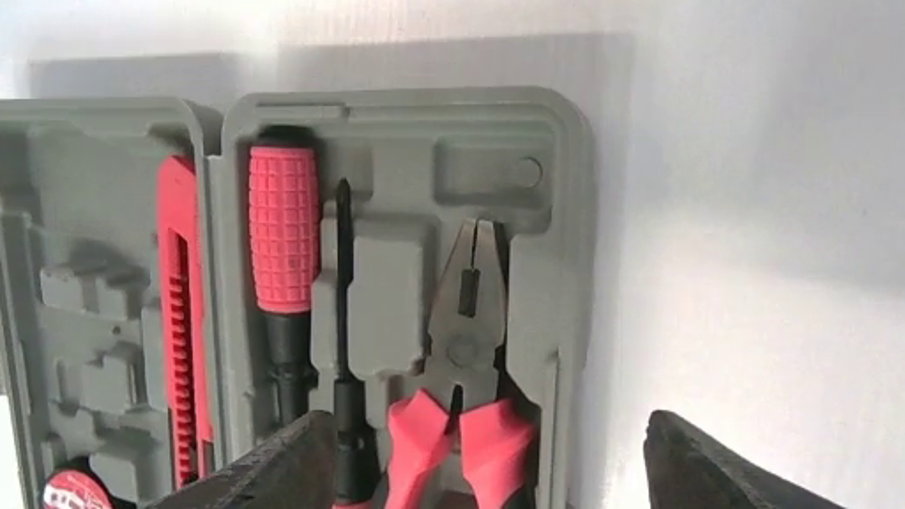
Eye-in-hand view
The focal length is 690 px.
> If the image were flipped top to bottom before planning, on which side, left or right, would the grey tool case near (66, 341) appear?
left
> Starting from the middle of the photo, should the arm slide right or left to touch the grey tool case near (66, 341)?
left
